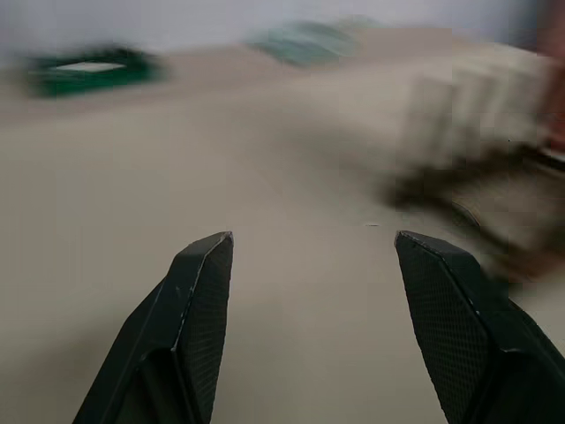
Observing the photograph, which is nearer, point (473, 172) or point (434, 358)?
point (434, 358)

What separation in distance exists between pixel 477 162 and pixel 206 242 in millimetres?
287

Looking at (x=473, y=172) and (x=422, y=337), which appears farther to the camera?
(x=473, y=172)

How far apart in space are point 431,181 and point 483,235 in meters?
0.06

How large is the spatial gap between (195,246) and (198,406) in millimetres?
36

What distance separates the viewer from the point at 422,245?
0.282ft

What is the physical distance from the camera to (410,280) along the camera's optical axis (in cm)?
9.5

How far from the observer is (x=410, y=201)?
27.0 centimetres

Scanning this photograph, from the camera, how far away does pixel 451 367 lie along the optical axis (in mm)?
71

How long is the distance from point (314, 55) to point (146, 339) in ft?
1.91

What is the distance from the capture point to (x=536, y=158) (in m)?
0.33

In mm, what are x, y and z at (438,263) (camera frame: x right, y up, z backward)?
(34, -11, -76)

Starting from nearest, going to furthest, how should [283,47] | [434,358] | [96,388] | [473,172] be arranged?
[96,388] < [434,358] < [473,172] < [283,47]

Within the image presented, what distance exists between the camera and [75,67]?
44.2 cm

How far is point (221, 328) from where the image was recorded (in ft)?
0.28

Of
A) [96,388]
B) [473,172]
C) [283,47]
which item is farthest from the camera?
[283,47]

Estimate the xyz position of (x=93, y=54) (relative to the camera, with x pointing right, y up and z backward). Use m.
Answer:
(-0.263, 0.219, -0.478)

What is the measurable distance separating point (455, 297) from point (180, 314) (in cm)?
5.3

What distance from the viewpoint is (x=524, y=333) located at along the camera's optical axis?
0.06 meters

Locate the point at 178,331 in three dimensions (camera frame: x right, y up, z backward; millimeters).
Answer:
(-18, -21, -60)

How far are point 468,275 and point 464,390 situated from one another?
2.2 cm

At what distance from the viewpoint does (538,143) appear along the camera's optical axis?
324mm

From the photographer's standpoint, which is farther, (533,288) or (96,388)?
(533,288)
